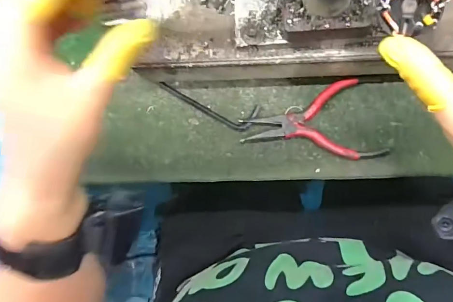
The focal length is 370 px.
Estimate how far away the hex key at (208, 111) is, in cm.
33.4
